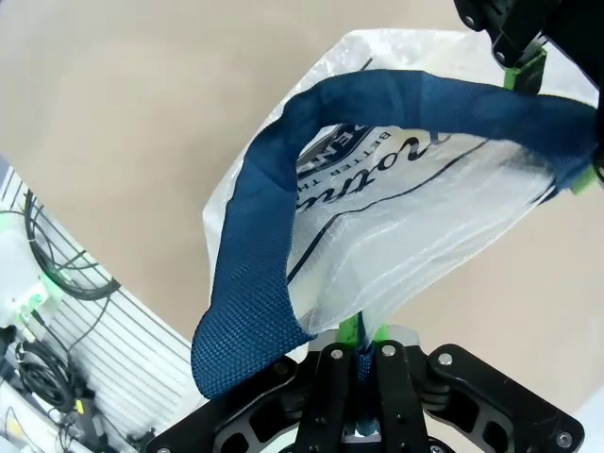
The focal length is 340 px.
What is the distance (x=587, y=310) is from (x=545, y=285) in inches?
4.73

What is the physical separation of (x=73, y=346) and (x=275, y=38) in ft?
2.354

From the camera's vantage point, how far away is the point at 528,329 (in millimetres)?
382

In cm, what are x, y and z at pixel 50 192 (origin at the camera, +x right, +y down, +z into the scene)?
(-30.0, -5.3, 34.2)

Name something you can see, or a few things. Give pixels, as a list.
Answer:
- strap (274, 236)

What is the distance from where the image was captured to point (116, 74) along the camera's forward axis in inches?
12.25

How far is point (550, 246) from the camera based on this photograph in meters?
0.353

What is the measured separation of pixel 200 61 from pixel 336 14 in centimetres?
14.8

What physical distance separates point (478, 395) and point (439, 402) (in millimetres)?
15

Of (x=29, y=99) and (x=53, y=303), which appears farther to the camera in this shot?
(x=53, y=303)

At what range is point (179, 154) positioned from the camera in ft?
1.101

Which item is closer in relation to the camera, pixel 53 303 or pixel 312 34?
pixel 312 34

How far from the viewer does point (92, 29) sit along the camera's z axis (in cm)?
29.6

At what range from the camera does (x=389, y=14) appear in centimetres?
29.9

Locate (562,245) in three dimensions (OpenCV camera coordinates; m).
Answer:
(0.342, 0.012, 0.352)

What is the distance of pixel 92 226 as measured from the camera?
355 mm

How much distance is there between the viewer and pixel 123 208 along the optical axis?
1.140 ft
